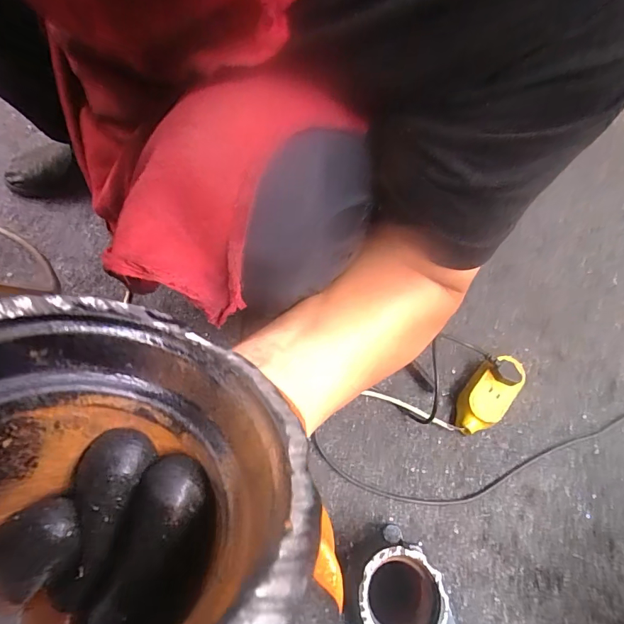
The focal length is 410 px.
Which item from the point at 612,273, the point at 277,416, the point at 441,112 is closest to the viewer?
the point at 277,416

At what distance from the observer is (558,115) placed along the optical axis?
7.65 inches

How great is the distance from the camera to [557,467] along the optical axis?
561 millimetres

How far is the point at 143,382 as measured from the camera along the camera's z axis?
0.369 ft

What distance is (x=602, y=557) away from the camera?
0.52m

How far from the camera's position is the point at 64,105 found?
0.45 metres

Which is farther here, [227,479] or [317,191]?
[317,191]

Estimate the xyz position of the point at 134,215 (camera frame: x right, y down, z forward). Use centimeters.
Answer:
(-9.2, -5.0, 21.3)

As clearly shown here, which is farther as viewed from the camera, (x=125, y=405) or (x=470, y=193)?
(x=470, y=193)

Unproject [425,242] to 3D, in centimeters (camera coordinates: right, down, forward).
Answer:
(7.5, -4.6, 27.0)

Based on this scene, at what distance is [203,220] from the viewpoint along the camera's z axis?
0.21 meters

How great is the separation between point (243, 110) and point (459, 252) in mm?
159

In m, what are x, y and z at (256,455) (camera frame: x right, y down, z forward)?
(-0.014, 0.035, 0.101)

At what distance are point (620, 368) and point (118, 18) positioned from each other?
778mm

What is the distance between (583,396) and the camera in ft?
2.04

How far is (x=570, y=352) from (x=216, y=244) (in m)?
0.65

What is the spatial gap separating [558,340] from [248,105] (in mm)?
653

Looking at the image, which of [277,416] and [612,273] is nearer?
[277,416]

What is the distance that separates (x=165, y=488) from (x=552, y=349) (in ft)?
2.28

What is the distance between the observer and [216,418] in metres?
0.11

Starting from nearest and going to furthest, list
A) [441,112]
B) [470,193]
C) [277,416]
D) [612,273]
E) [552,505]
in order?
1. [277,416]
2. [441,112]
3. [470,193]
4. [552,505]
5. [612,273]

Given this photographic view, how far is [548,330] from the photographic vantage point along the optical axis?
674 mm

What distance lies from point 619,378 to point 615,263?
0.776 ft
